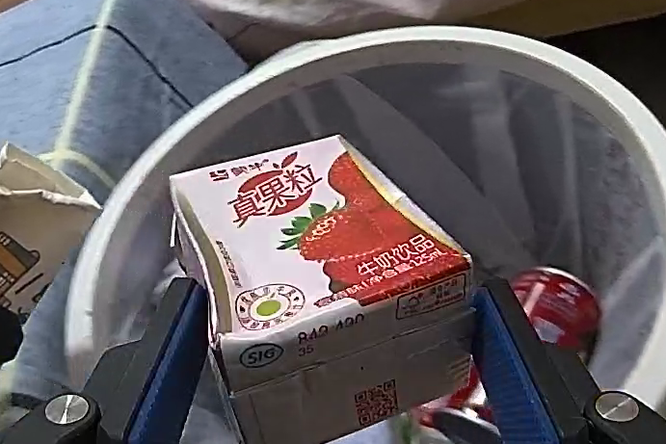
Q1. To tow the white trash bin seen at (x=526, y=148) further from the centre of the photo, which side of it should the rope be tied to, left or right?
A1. right

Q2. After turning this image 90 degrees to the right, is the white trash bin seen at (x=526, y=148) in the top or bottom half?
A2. bottom

